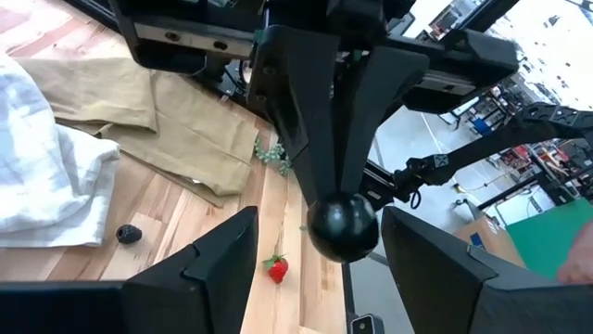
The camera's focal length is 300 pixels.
Camera-to-small dark ball located at [343, 224] range? Answer in cm.
=> 10 centimeters.
What's the distance from my viewpoint to the soft brown cloth located at [132, 103]? Answer in cm.
=> 48 centimeters.
Can the hand, opened 6 centimeters, get around the small dark ball located at [343, 224]?
=> Yes.
